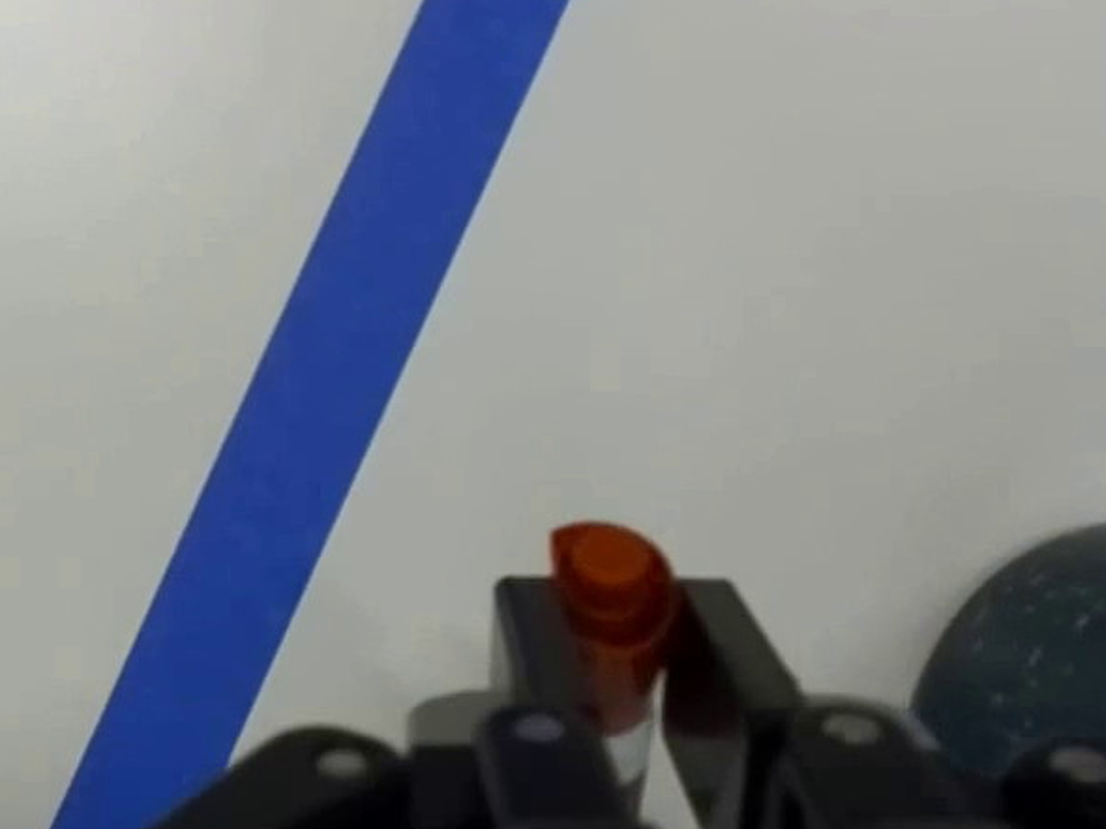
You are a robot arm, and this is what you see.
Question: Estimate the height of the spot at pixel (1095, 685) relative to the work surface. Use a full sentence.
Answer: Measured up from the work surface, the spot at pixel (1095, 685) is at 4.5 cm.

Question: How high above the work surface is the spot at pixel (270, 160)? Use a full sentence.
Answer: Relative to the work surface, the height of the spot at pixel (270, 160) is 0.0 cm.

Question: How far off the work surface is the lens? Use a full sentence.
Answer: The camera is 23.8 cm above the work surface.

